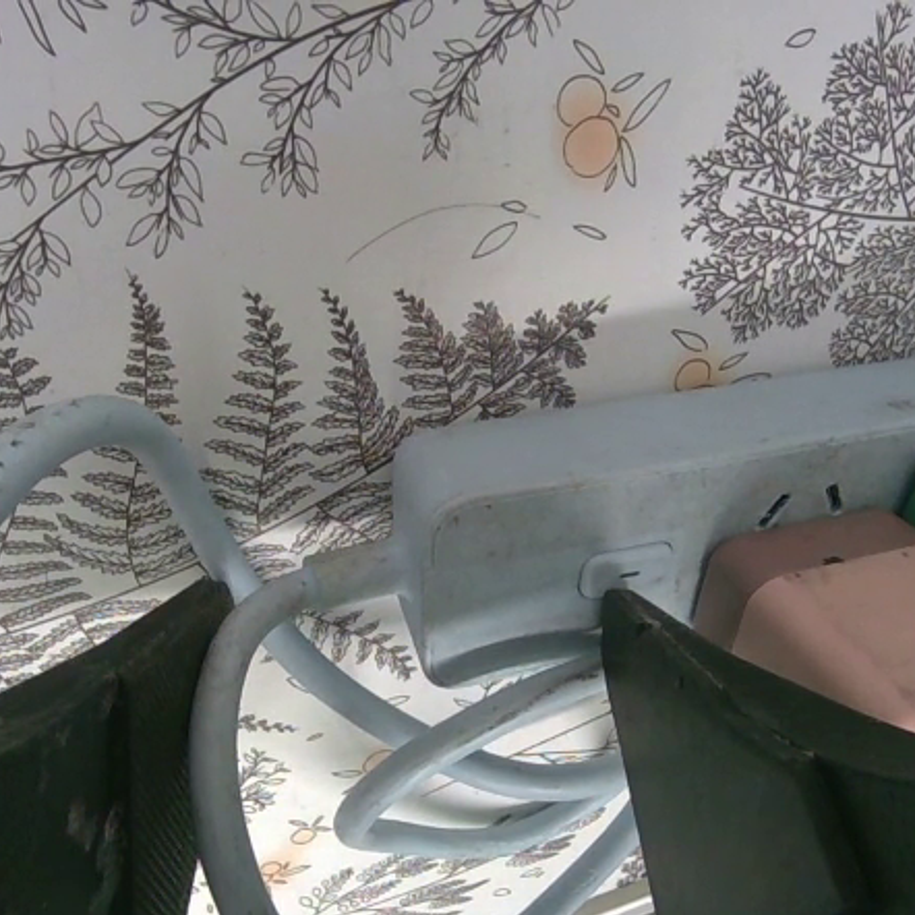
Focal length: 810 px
Moving the center of a region of interest from the socket strip seen at (584, 510) over to the pink plug seen at (882, 622), is the horizontal move to the left or right? Right
Starting your eye at the socket strip seen at (584, 510) in the image and moving it to the pink plug seen at (882, 622), does your gaze move right or left? Right
